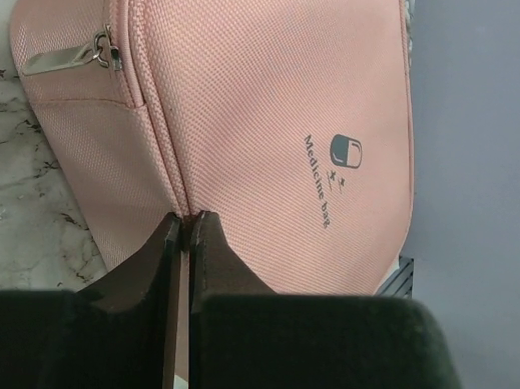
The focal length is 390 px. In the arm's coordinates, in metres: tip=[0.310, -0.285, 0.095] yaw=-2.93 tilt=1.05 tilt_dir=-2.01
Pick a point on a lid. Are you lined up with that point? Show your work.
Lid: at (285, 77)
Where the gripper would land, going straight down: (94, 199)
Offset right in the picture ≈ 0.041 m
Offset up in the picture ≈ 0.057 m
Picture right, in the arm's axes = (cos(yaw), sin(yaw)) = (cos(-2.93), sin(-2.93)) = (-0.978, -0.210)
Picture up, in the arm's axes = (-sin(yaw), cos(yaw)) = (0.210, -0.978)
Move = offset right × picture right + offset up × picture up = 0.041 × (-0.978, -0.210) + 0.057 × (0.210, -0.978) = (-0.028, -0.064) m
Goal = tip + move = (0.310, -0.285) + (-0.028, -0.064) = (0.282, -0.349) m
Distance to move = √((-0.028)² + (-0.064)²) = 0.070 m
Lined up (within 0.02 m)? 0.070 ≥ 0.02, so no
